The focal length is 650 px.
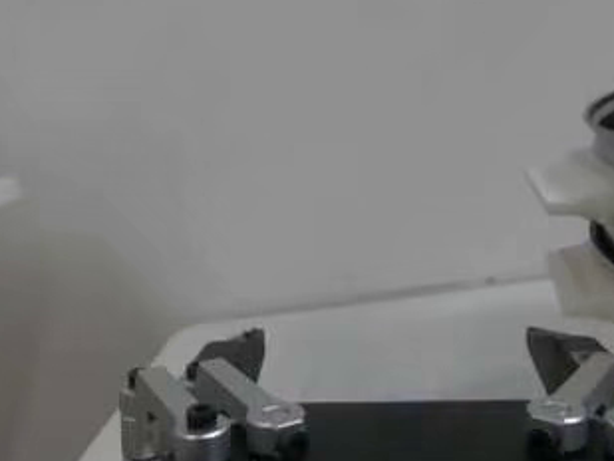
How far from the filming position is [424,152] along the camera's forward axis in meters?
0.664

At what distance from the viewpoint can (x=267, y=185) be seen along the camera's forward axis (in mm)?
705

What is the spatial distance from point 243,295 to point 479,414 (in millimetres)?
595

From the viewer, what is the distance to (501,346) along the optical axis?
0.574m

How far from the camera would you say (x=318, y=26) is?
64.1 cm

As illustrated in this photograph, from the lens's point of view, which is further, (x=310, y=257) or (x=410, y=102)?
(x=310, y=257)

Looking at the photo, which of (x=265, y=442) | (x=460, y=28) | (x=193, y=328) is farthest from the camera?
(x=193, y=328)

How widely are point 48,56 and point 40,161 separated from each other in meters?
0.116

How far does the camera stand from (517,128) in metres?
0.640

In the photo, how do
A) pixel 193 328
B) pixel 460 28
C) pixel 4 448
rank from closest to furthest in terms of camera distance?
pixel 460 28 < pixel 193 328 < pixel 4 448

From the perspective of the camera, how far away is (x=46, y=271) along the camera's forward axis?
2.572ft

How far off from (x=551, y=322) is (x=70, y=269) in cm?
53.0

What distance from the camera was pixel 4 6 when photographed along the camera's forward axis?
68.9 centimetres

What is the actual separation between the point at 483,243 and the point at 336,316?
6.88 inches

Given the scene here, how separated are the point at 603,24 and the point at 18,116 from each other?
61.4 cm

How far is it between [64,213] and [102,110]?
0.426ft

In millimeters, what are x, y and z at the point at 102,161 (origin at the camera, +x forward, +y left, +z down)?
(728, 220, -76)

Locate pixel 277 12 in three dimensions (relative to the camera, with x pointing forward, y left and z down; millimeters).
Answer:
(643, 28, -217)

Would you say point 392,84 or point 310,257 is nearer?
point 392,84

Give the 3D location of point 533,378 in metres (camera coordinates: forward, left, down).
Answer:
(0.519, -0.183, 0.119)

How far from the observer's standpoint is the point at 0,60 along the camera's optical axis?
0.708 m

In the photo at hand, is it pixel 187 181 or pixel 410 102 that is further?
pixel 187 181

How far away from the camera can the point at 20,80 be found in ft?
2.337
